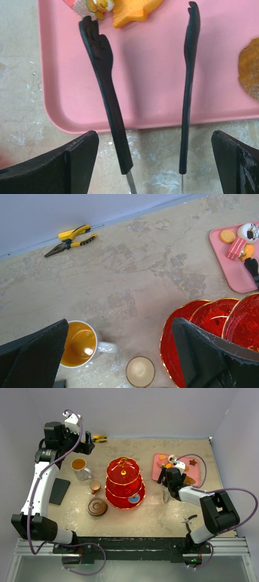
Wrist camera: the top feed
[request] my fingertips and the tray @ <151, 111>, less than 87 mm apart? True or false?
[reply] true
